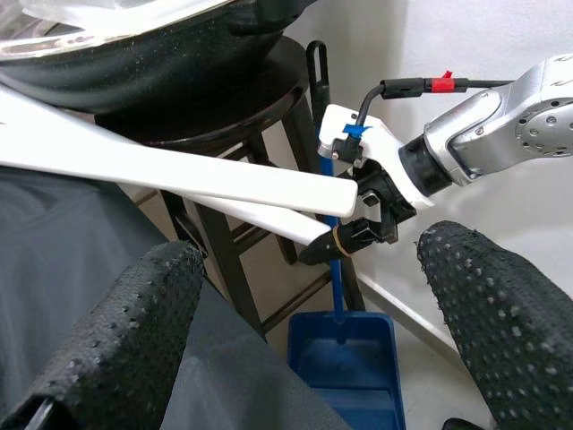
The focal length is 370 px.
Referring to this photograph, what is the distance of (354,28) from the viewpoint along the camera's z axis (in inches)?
21.95

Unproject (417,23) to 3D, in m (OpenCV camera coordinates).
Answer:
(0.166, -0.256, 0.469)

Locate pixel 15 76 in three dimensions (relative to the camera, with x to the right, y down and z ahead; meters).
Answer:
(-0.260, -0.135, 0.339)

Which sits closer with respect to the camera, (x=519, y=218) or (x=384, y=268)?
(x=519, y=218)

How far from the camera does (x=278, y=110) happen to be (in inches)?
16.10

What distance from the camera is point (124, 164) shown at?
31.0 cm

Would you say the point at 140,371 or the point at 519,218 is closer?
the point at 140,371

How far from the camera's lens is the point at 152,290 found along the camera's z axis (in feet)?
0.236

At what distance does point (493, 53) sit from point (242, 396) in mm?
444

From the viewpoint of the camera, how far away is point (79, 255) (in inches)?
10.31

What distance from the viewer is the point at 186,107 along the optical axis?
1.295 feet

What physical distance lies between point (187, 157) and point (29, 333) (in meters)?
0.162

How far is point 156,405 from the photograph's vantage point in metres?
0.069

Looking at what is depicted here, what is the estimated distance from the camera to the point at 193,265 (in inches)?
3.74

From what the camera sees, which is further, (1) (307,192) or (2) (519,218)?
(2) (519,218)

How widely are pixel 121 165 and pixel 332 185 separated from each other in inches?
7.34

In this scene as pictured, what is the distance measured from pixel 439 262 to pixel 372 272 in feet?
2.836
